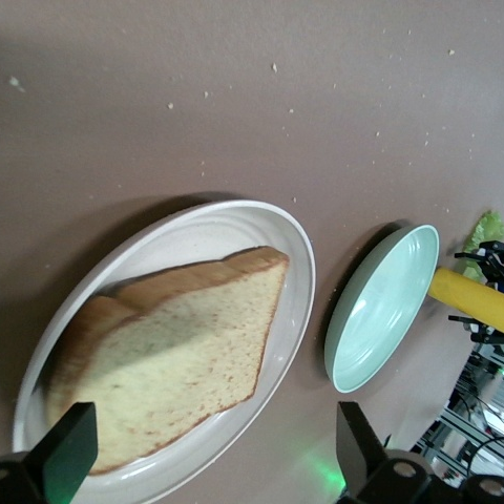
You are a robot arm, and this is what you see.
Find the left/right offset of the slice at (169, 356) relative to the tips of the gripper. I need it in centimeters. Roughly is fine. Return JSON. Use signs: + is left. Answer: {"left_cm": 3}
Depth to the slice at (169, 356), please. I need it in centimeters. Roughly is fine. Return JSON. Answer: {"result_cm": 22}
